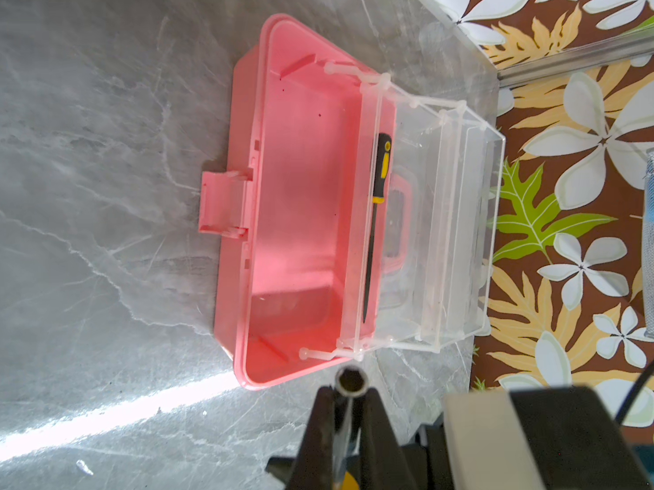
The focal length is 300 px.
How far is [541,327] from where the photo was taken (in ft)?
2.030

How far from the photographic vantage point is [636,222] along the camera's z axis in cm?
50.4

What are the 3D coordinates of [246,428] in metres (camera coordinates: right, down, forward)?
(-0.082, 0.178, 0.323)

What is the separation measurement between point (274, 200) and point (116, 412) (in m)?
0.207

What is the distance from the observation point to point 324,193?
1.138 feet

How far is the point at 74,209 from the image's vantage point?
21.6 cm

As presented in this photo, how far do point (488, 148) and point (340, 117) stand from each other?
0.181m

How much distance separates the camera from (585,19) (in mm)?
477

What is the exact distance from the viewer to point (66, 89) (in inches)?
8.11

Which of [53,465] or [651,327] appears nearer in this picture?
[53,465]

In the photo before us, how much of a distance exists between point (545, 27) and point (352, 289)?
1.950 feet

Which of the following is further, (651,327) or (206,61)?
(651,327)

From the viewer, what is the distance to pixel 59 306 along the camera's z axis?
0.715 ft

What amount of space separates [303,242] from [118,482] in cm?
24.2

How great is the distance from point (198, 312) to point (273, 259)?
8.3 cm

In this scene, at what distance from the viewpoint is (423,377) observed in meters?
0.545

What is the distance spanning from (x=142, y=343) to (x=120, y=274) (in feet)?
0.182

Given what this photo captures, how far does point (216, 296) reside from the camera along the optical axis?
28.1 centimetres

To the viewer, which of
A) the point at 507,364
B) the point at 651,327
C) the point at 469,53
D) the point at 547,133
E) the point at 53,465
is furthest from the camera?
the point at 507,364

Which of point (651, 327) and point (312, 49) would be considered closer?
point (312, 49)

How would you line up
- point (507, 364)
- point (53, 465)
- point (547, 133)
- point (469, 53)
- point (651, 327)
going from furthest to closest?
1. point (507, 364)
2. point (547, 133)
3. point (469, 53)
4. point (651, 327)
5. point (53, 465)

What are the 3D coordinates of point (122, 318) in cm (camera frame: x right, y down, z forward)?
(-15.5, 5.2, 24.2)

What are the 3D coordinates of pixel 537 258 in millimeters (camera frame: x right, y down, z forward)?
(461, 28, 626)
